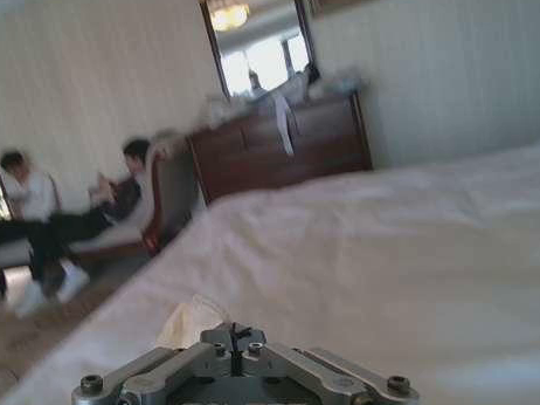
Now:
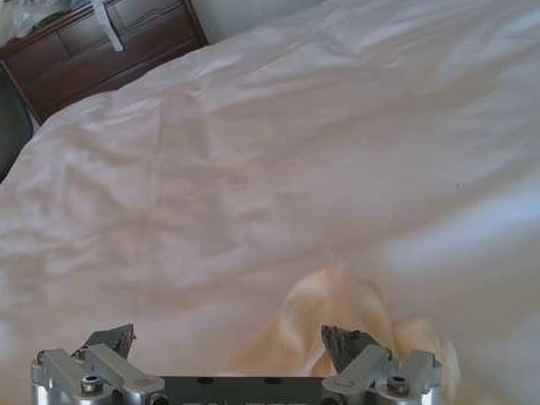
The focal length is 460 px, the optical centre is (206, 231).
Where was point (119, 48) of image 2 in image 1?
[289, 150]
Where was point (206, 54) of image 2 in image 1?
[360, 180]
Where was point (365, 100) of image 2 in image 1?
[468, 259]
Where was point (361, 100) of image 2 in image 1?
[466, 258]
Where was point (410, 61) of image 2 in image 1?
[521, 236]
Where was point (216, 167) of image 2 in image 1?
[336, 280]
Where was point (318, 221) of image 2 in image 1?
[394, 339]
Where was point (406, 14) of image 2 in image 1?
out of view
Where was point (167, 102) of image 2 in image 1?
[316, 215]
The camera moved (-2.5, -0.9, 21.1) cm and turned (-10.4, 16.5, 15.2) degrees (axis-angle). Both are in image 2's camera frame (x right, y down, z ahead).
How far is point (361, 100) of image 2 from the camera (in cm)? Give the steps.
Match in image 1: (466, 258)
Lens distortion: small
Without the rotation = (466, 258) rotated by (10.4, -16.5, -15.2) degrees = (304, 130)
Parallax in x = 304 - 361 = -57 px
Pixels from centre = 304 - 206 = 98 px
Depth = (focal length * move right - pixels from centre * move ahead) / parallax = (460 * (-2.5) - 98 * 21.1) / (-57) = (-1150 - 2067.8) / (-57) = -3217.8 / (-57) = 56.5 cm
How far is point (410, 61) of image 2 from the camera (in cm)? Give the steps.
Match in image 1: (521, 236)
Lens distortion: small
Without the rotation = (521, 236) rotated by (10.4, -16.5, -15.2) degrees = (343, 99)
Parallax in x = 343 - 410 = -67 px
Pixels from centre = 343 - 206 = 137 px
Depth = (focal length * move right - pixels from centre * move ahead) / parallax = (460 * (-2.5) - 137 * 21.1) / (-67) = (-1150 - 2890.7) / (-67) = -4040.7 / (-67) = 60.3 cm
